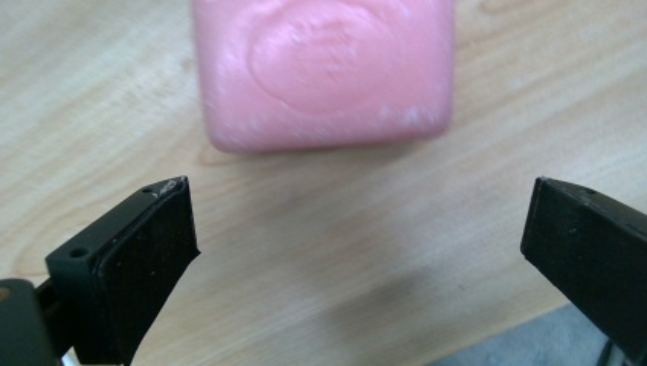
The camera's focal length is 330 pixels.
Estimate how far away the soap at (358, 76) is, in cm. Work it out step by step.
True span ≈ 7.7 cm
Edge pixels: (199, 76), (452, 76)
Apparent span = 452 - 199 = 253 px
Depth = focal length * true span / apparent span = 330 * 7.7 / 253 = 10.0 cm
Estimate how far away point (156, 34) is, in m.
0.12
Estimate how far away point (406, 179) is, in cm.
13.2
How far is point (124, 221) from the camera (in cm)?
6.6
